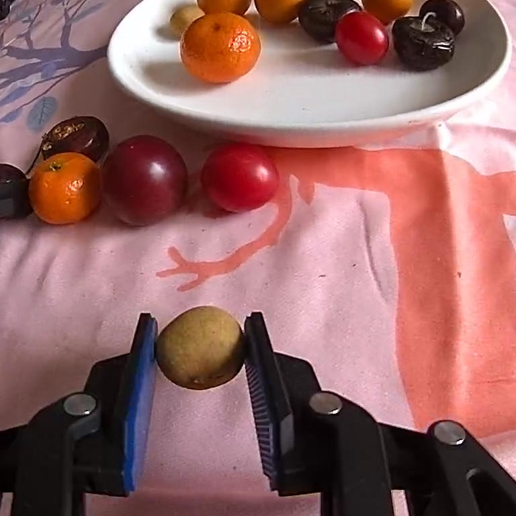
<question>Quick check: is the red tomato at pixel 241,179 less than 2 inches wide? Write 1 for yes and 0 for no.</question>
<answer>1</answer>
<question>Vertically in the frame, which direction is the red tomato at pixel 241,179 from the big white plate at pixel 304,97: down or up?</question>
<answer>Down.</answer>
